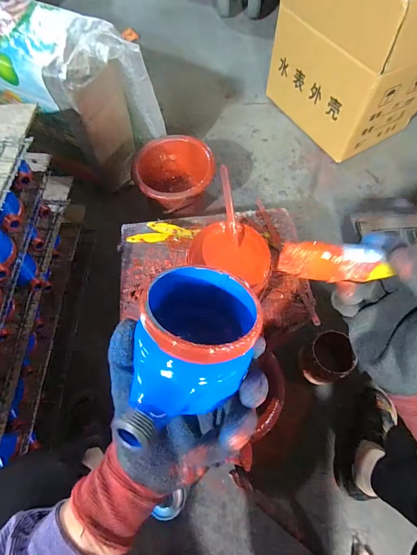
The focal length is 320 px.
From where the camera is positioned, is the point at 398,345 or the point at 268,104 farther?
the point at 268,104

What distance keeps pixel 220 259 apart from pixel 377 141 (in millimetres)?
778

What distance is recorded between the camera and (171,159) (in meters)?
0.898

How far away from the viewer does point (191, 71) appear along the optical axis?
1216mm

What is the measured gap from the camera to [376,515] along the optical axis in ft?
2.045

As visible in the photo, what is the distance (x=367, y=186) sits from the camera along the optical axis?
37.28 inches

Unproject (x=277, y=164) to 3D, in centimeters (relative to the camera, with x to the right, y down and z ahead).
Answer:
(22.1, -36.5, 102.0)

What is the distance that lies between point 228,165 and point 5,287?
2.459 ft

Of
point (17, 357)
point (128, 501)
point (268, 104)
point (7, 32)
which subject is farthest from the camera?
point (268, 104)

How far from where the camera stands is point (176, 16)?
1.450m

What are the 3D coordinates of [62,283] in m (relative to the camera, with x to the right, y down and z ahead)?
(-0.351, 0.014, 0.762)

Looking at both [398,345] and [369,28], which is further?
[369,28]

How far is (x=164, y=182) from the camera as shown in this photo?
0.962m

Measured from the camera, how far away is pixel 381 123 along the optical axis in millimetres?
928

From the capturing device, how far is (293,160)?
1.023 metres

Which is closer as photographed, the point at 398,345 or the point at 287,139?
the point at 398,345

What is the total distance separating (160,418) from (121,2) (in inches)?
77.30

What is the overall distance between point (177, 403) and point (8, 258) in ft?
1.566

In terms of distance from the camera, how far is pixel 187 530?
620 mm

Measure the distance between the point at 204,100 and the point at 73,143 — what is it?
0.655 m

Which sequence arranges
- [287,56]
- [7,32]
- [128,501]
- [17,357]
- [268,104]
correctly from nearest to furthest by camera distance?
[128,501] → [17,357] → [7,32] → [287,56] → [268,104]

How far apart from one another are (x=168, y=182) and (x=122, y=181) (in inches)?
5.38

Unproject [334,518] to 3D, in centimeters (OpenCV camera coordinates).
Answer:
(25.1, 48.2, 63.2)
